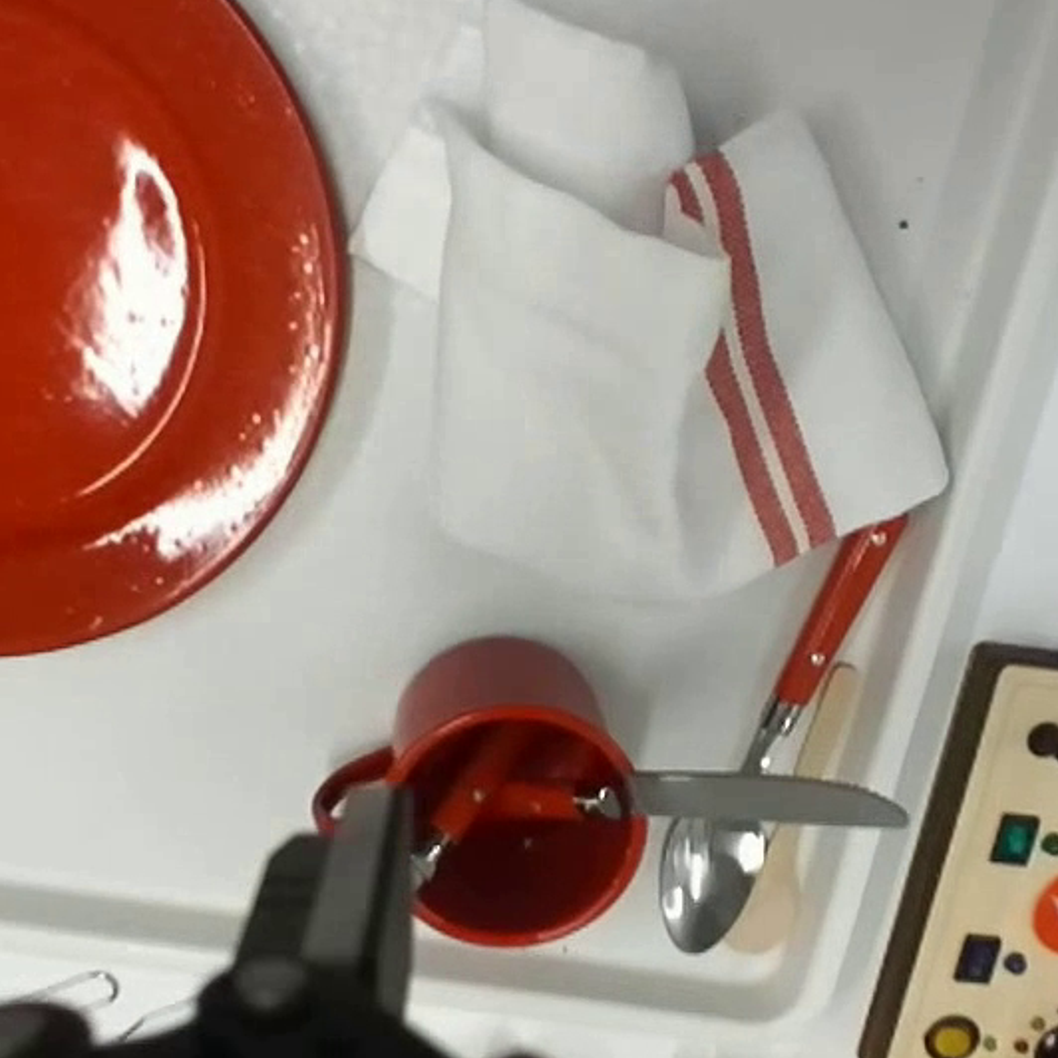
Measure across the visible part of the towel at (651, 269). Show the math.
Actual span ≈ 13.5 cm
Edge pixels: (437, 361), (834, 192)
Apparent span = √((834 - 437)² + (361 - 192)²) = 431 px
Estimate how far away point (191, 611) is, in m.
0.536
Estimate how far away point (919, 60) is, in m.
0.478
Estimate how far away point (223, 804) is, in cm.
56.6
